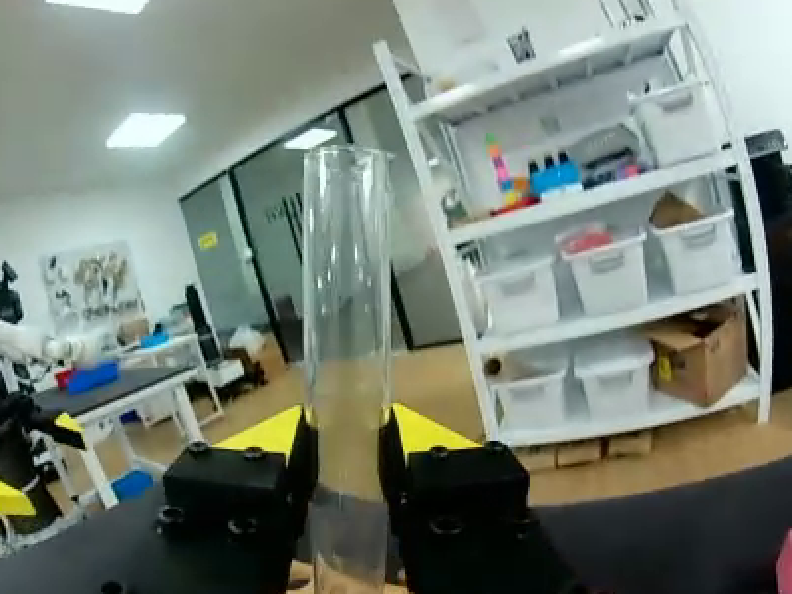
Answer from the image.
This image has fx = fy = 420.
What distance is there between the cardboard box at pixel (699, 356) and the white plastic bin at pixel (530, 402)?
667 mm
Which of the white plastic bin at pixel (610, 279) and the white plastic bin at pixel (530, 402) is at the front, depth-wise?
the white plastic bin at pixel (610, 279)
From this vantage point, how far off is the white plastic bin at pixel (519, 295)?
1386 mm
